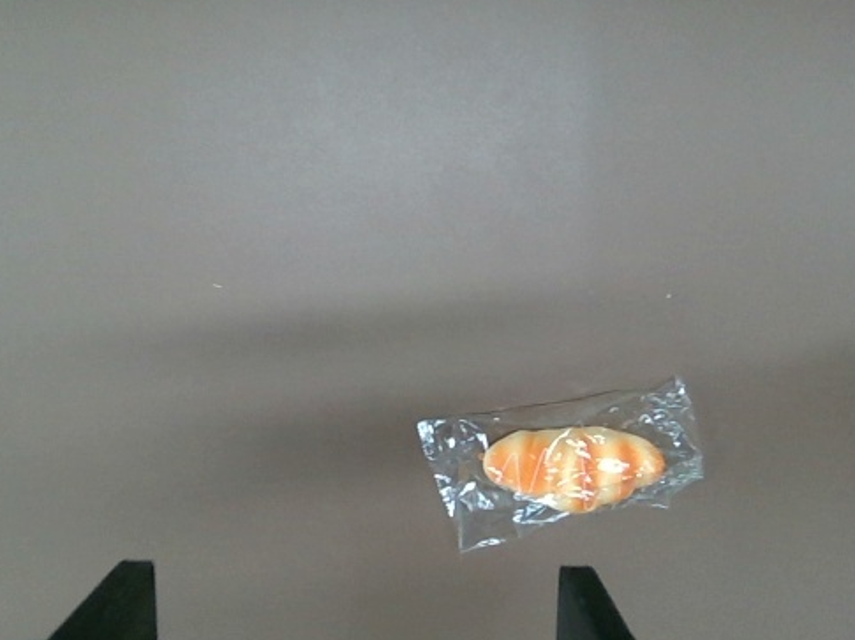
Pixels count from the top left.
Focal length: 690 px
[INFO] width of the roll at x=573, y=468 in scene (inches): 2.4
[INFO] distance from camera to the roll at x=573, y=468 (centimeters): 48.5
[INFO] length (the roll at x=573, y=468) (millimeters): 131
